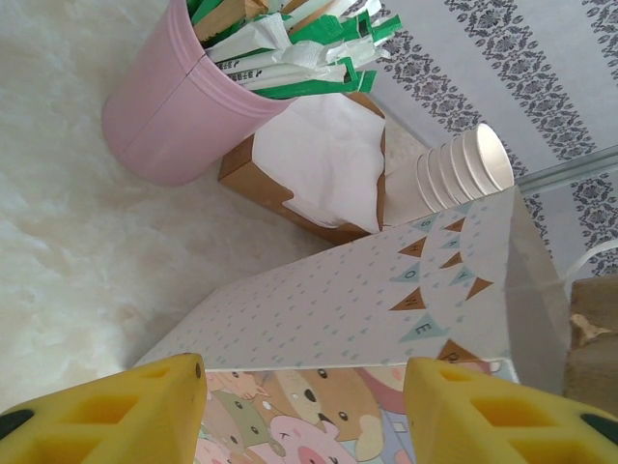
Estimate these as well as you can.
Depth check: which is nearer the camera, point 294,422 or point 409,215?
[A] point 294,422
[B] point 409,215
[A] point 294,422
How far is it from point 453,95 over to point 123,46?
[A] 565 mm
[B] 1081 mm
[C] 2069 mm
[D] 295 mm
[A] 565 mm
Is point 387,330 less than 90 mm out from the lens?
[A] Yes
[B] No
[B] No
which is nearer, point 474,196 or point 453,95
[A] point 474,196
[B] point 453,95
[A] point 474,196
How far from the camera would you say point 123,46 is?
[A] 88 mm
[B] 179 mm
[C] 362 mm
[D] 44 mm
[C] 362 mm
